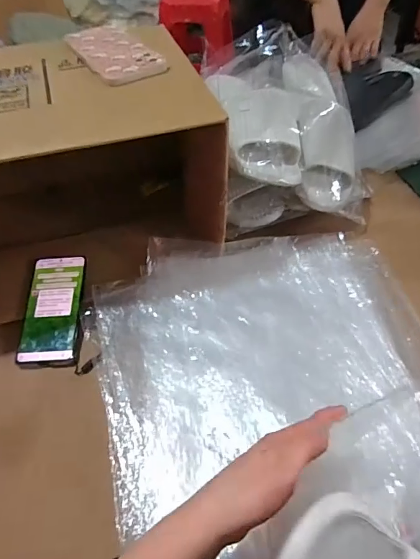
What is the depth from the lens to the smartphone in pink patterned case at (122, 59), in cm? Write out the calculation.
Edges: (65, 37), (168, 68)
Real size across the view ~ 14.1 cm
Size in pixels = sqrt((168 - 65)**2 + (68 - 37)**2) = 108 px
Focal length ~ 420 px
Depth = focal length * real size / size in pixels = 420 * 14.1 / 108 = 54.8 cm
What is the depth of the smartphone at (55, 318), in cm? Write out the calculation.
Edges: (54, 257), (45, 367)
Real size across the view ~ 14.9 cm
Size in pixels = sqrt((54 - 45)**2 + (367 - 257)**2) = 110 px
Depth = focal length * real size / size in pixels = 420 * 14.9 / 110 = 56.9 cm
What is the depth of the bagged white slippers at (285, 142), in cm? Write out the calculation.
Edges: (269, 21), (298, 216)
Real size across the view ~ 32.0 cm
Size in pixels = sqrt((298 - 269)**2 + (216 - 21)**2) = 197 px
Depth = focal length * real size / size in pixels = 420 * 32.0 / 197 = 68.2 cm
